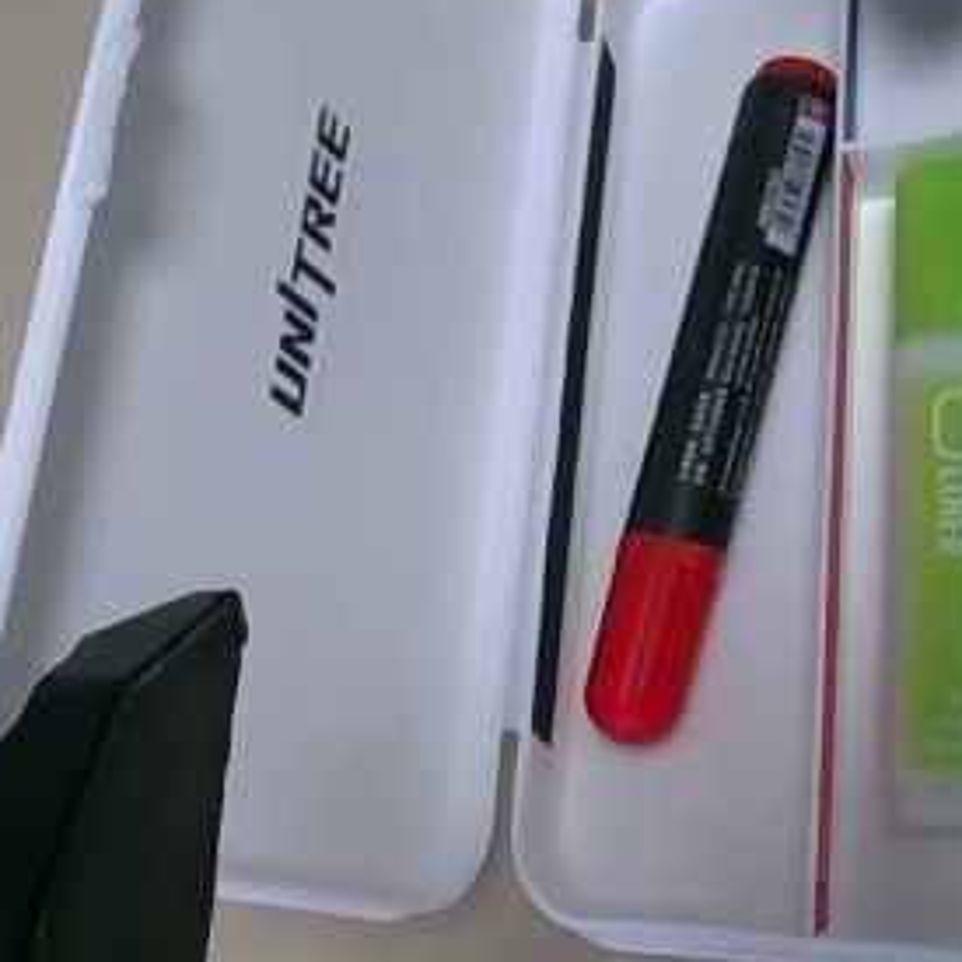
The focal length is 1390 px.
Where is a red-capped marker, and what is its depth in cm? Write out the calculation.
Location: (659, 606)
Edges: (665, 388), (759, 413)
Apparent size = √((759 - 665)² + (413 - 388)²) = 97 px
Real size ≈ 1.6 cm
Distance from the camera = focal length · real size / apparent size = 1390 · 1.6 / 97 = 22.9 cm
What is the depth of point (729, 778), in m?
0.220
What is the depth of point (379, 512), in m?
0.222
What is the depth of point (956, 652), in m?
0.206
